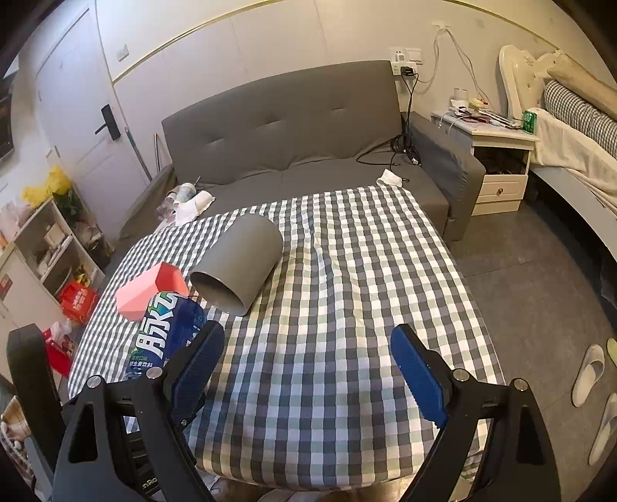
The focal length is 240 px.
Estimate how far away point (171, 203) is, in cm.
98.5
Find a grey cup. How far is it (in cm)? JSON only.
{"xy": [230, 276], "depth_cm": 21.0}
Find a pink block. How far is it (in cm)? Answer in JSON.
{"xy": [134, 297], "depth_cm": 23.3}
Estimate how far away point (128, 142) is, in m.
1.016
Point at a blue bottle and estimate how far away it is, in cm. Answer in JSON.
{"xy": [172, 319], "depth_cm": 18.0}
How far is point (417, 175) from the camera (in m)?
0.776
